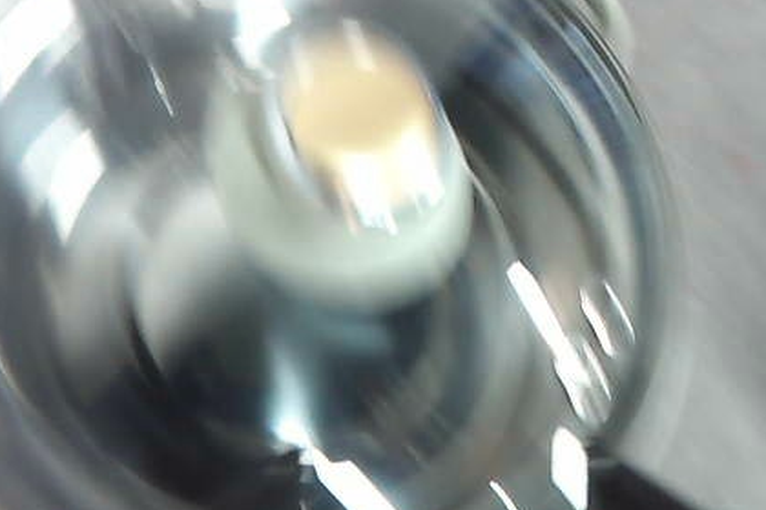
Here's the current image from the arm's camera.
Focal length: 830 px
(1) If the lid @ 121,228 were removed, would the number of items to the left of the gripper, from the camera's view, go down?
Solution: yes
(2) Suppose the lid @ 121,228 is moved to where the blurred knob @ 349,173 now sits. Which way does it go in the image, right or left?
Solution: right
